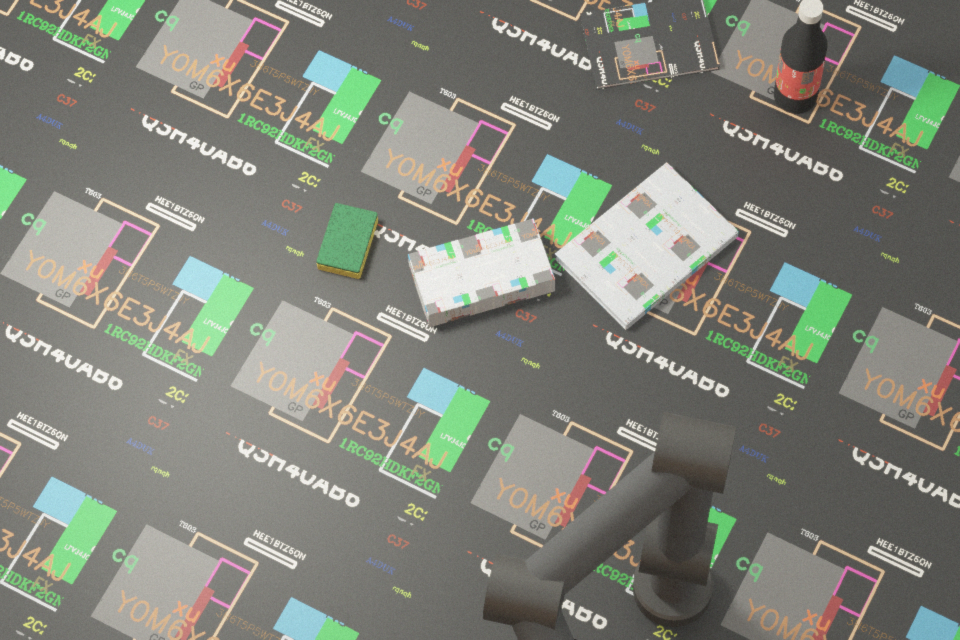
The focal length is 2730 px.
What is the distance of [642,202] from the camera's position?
11.936 ft

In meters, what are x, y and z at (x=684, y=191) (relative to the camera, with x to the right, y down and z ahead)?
(0.273, -0.171, 3.644)

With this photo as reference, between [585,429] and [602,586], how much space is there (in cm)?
21.4

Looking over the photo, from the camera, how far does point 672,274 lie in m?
3.59

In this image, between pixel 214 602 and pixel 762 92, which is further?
pixel 762 92

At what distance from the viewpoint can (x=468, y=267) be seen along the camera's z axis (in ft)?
11.74

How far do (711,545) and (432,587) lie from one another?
0.39m

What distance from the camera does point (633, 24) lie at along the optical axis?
3.76 m

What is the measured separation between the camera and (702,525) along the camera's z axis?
3.18m

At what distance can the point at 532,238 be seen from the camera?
11.793 feet

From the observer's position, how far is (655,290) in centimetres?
358.5

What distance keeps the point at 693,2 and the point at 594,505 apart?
97.6 centimetres

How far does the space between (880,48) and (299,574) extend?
3.554 feet

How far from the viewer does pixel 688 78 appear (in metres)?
3.73

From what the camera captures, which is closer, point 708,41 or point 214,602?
point 214,602

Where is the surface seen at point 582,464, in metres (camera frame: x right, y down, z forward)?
(0.131, 0.185, 3.504)

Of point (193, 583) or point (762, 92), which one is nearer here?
point (193, 583)
